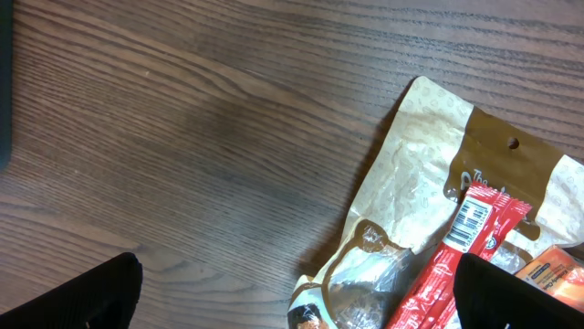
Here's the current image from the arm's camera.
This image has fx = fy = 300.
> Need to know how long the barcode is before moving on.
about 32 millimetres
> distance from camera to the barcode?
about 174 millimetres
